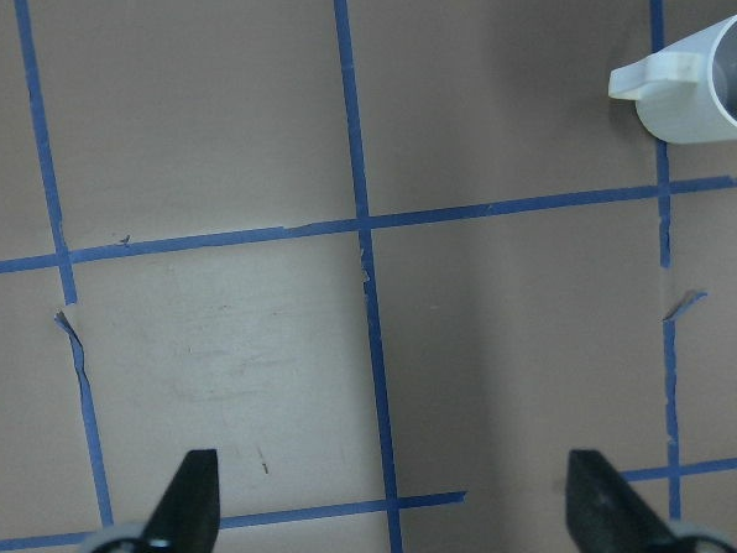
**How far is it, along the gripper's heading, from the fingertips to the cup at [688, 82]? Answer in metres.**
0.215 m

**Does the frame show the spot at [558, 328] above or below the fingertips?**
above

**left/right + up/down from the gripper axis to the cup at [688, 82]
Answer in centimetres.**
20.4 cm right, 14.7 cm up

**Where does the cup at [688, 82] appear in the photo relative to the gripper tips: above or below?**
above

